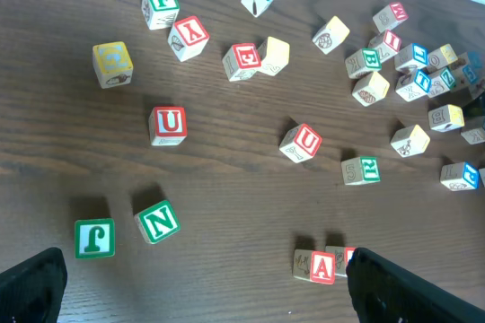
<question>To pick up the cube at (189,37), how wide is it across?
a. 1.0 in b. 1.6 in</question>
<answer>b</answer>
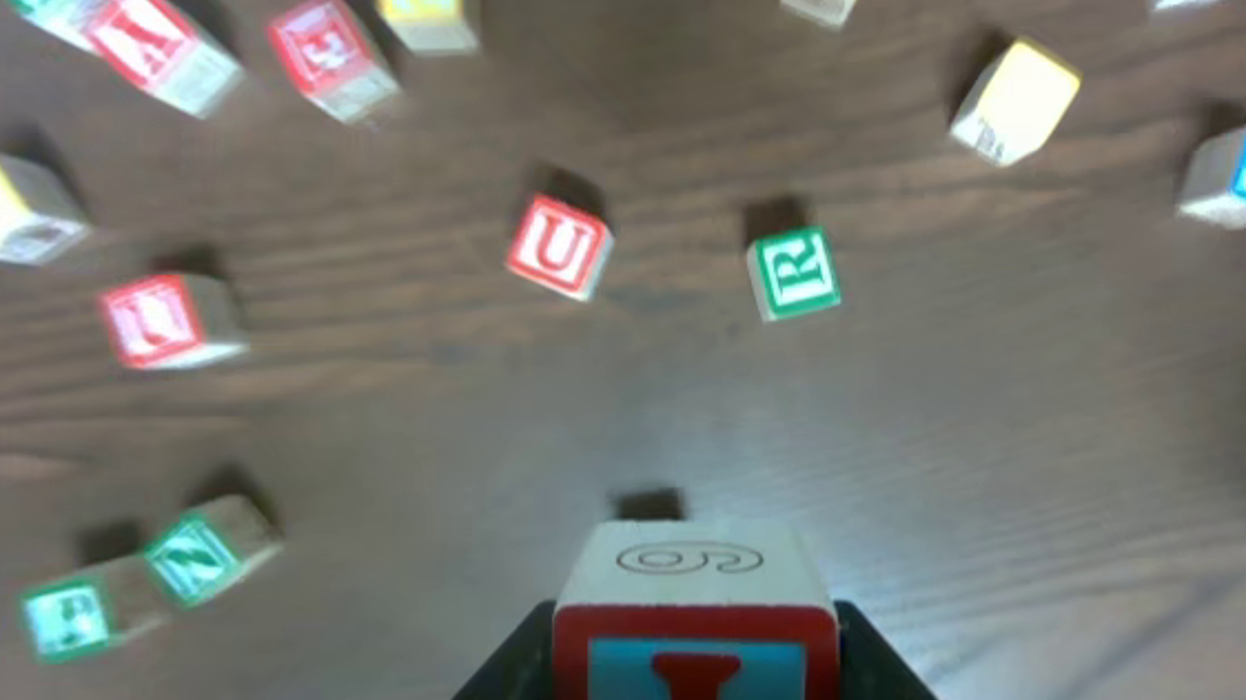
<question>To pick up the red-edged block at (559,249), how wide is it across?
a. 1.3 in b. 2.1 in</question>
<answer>a</answer>
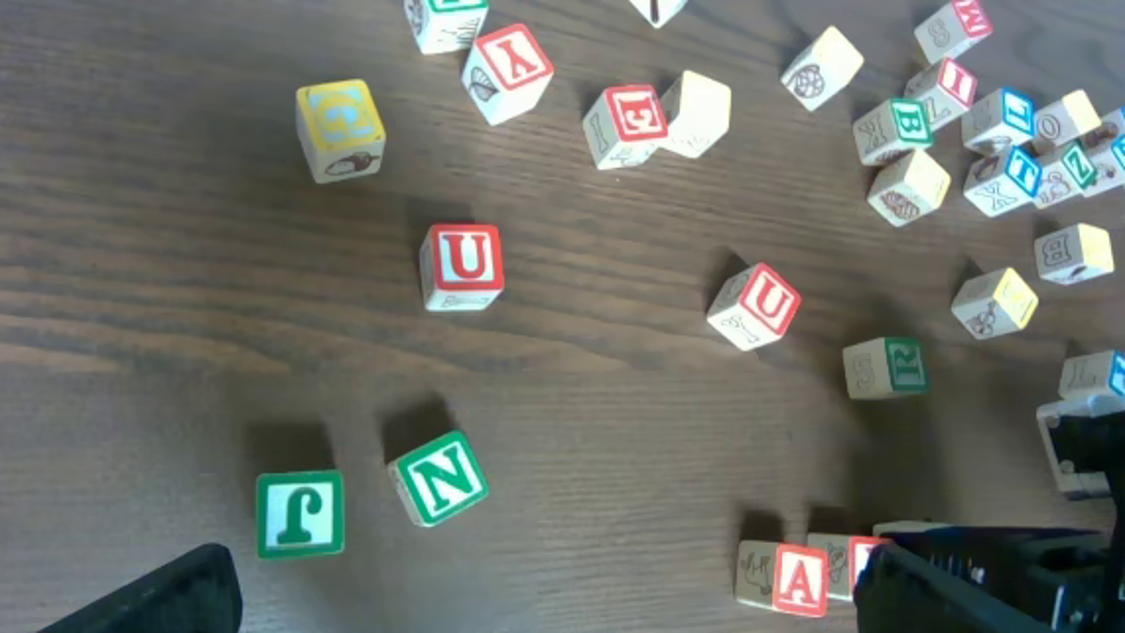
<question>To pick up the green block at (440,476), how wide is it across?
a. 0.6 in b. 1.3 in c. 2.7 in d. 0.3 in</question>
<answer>b</answer>
